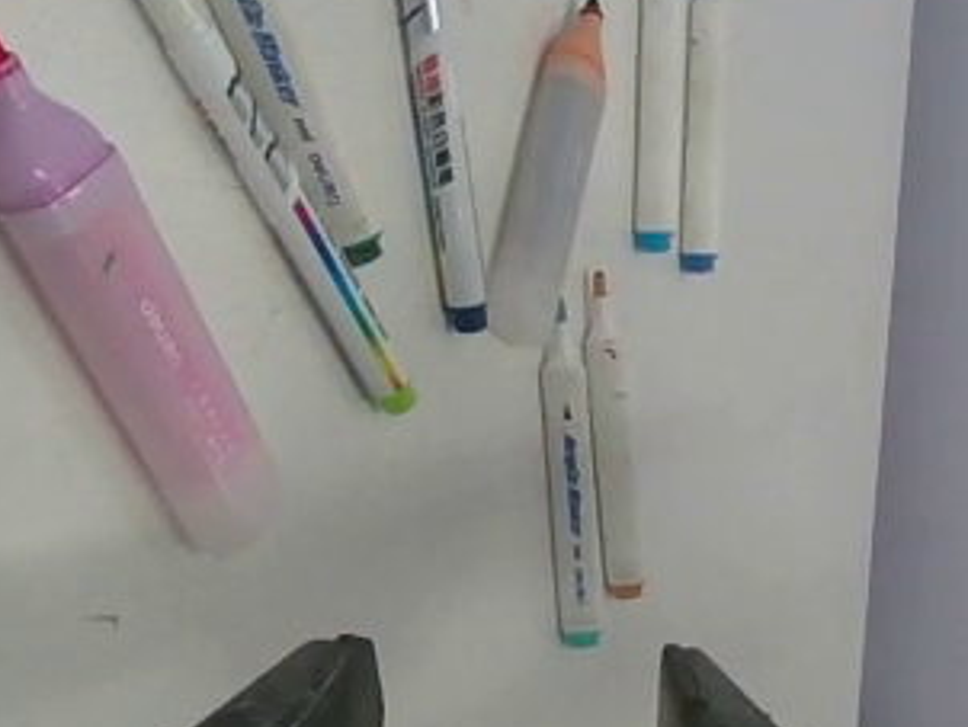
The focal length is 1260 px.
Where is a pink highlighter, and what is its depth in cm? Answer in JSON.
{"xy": [65, 193], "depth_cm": 19.7}
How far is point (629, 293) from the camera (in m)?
0.415
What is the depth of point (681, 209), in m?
0.444
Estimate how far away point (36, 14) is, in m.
0.203
